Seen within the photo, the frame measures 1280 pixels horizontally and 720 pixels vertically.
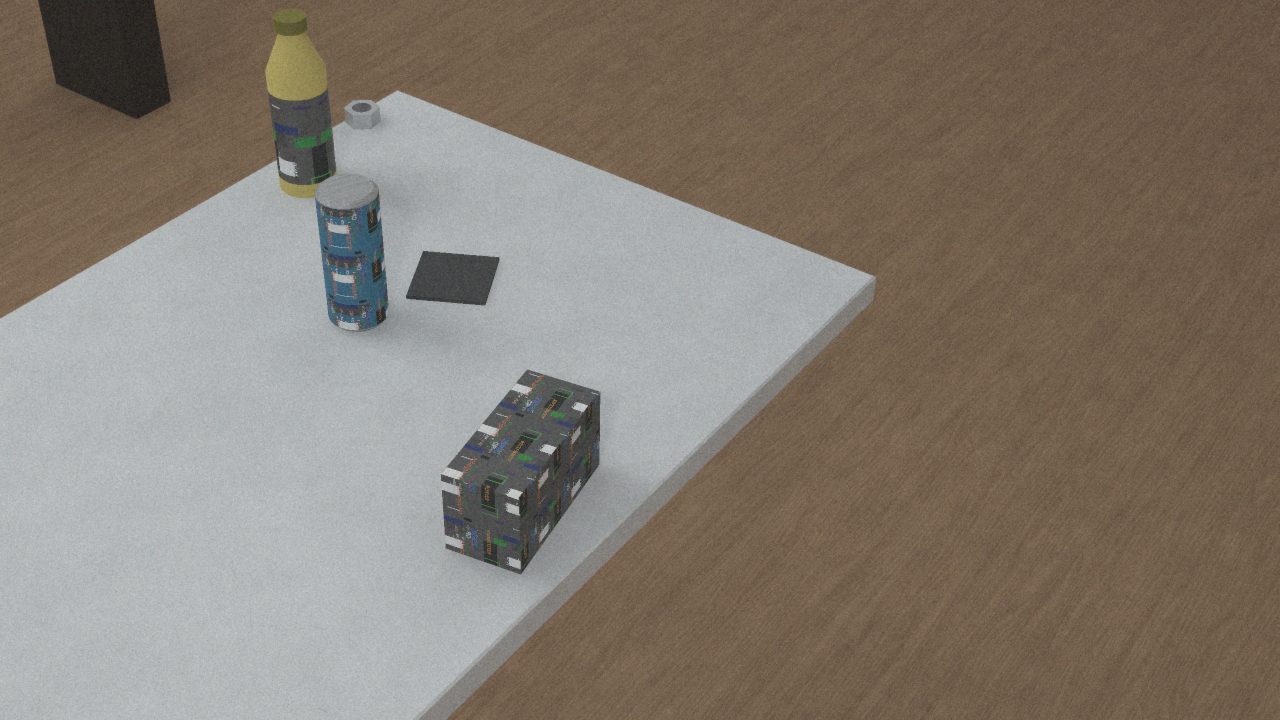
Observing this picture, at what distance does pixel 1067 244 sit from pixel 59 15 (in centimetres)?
199.6

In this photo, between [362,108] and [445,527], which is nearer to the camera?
[445,527]

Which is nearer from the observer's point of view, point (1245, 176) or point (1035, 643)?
point (1035, 643)

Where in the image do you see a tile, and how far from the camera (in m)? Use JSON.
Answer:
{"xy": [453, 278], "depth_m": 1.490}

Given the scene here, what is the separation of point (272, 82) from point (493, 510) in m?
0.565

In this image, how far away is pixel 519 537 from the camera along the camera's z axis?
1.176m

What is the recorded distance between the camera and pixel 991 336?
2.751m

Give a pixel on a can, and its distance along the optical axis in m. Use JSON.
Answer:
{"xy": [352, 251], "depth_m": 1.373}

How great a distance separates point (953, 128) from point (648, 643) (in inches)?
60.49

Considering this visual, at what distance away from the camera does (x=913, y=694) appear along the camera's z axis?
2.128 m

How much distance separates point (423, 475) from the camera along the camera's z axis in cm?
128.3

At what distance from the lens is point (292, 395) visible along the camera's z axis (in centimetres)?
135.7

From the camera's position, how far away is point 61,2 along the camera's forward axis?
319.1cm

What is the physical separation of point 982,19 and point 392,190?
2403 millimetres

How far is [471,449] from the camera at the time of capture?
1194 mm

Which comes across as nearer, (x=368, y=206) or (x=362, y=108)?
(x=368, y=206)

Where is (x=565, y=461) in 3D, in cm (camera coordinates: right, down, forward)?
(-5.6, 7.6, 122.2)

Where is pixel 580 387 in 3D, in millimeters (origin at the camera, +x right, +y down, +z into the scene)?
(-46, 21, 1254)

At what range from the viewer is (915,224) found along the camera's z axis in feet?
9.905
